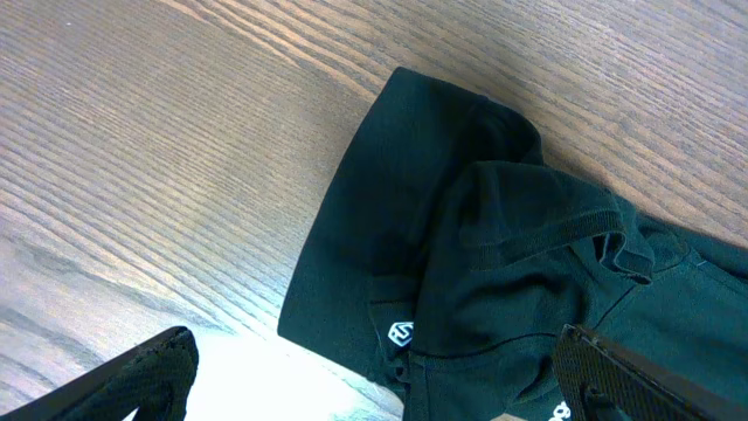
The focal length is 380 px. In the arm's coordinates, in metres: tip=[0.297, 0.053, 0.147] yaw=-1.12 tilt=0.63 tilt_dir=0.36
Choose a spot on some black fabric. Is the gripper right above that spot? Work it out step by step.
Black fabric: at (422, 239)
Going straight down, the gripper lands at: (360, 304)
Gap right in the image ≈ 0.042 m
Gap up in the image ≈ 0.043 m
Image right, in the arm's axes = (cos(yaw), sin(yaw)) = (cos(-1.12), sin(-1.12)) = (0.436, -0.900)
Image up, in the arm's axes = (-sin(yaw), cos(yaw)) = (0.900, 0.436)
Move = gap right × image right + gap up × image up = 0.042 × (0.436, -0.900) + 0.043 × (0.900, 0.436) = (0.057, -0.019) m
Target = tip + move = (0.297, 0.053) + (0.057, -0.019) = (0.354, 0.034) m
Distance to move = √(0.057² + (-0.019)²) = 0.060 m
Lined up (within 0.02 m)? 0.060 ≥ 0.02, so no
